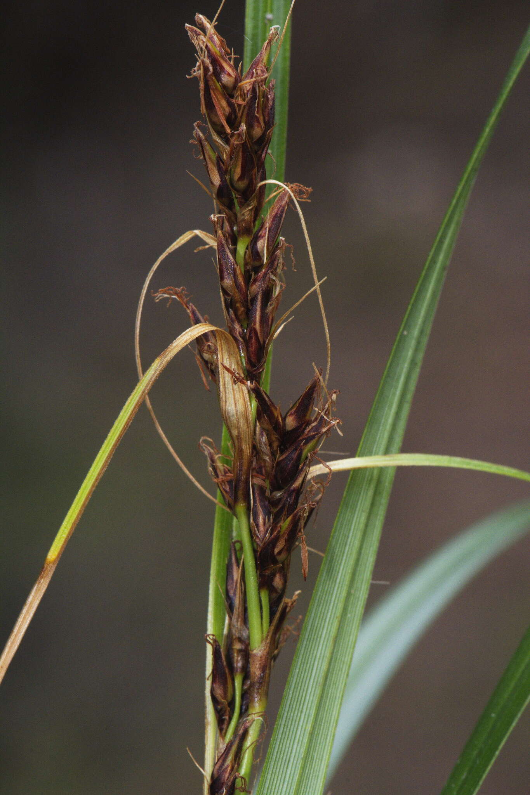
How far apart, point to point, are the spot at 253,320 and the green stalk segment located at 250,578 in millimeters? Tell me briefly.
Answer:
Best guess: 38 mm.
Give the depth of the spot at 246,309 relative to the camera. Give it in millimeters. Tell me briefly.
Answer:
Its depth is about 94 mm.
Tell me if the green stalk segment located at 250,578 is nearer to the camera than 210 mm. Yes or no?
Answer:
Yes.
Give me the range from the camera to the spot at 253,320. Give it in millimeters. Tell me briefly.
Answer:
92 mm, roughly.
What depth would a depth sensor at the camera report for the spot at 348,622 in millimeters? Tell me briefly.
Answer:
Roughly 105 mm.
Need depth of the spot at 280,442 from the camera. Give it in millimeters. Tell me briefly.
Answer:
Close to 97 mm.
